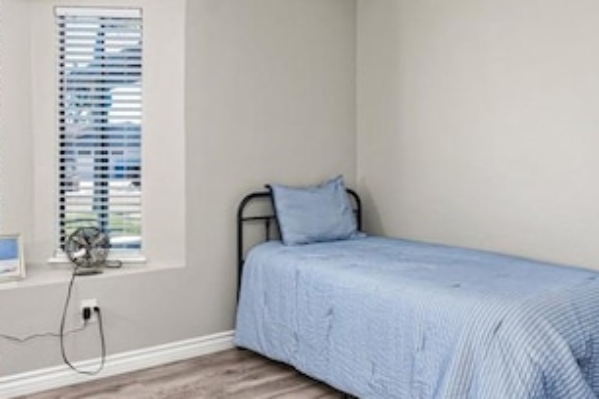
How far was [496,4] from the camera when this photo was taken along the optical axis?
333 centimetres

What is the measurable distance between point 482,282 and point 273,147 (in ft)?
5.71

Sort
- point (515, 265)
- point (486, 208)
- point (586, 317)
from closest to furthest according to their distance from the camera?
point (586, 317), point (515, 265), point (486, 208)

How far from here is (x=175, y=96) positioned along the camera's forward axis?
3510 millimetres

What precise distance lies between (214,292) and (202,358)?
39cm

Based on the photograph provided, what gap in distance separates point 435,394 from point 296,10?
258 centimetres

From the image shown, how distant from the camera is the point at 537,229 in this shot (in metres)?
3.21

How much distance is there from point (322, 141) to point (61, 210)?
1.72m

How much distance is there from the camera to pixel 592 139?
295 cm

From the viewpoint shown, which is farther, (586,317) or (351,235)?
(351,235)

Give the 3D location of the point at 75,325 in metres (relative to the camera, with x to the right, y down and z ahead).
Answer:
(-1.19, 0.66, 3.21)

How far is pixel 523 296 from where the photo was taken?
7.64ft

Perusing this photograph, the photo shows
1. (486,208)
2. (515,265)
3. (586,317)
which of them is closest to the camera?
(586,317)

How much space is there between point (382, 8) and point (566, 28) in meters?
1.36

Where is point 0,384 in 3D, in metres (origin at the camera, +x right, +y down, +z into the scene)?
(-1.47, 0.90, 2.98)

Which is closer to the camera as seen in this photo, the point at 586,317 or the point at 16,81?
the point at 586,317

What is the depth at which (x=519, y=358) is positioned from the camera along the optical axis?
6.84 ft

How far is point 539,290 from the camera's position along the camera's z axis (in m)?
2.40

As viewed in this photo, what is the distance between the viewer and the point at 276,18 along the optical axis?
3814mm

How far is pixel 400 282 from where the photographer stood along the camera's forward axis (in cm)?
267

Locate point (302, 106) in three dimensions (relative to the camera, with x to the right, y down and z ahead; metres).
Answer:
(0.02, -0.63, 3.98)

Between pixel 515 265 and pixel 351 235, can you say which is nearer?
pixel 515 265

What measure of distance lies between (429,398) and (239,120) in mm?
2013
